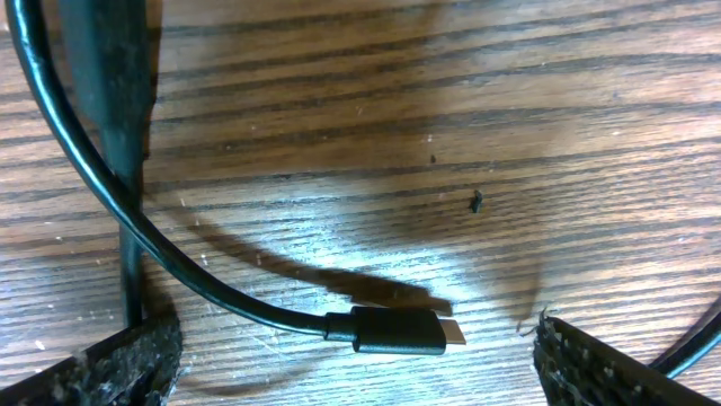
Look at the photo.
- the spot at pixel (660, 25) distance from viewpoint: 7 cm
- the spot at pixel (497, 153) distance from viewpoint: 8 cm
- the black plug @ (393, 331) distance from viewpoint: 9 cm
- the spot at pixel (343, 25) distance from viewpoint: 7 cm
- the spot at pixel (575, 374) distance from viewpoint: 8 cm
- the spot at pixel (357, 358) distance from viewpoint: 11 cm
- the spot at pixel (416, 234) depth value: 9 cm
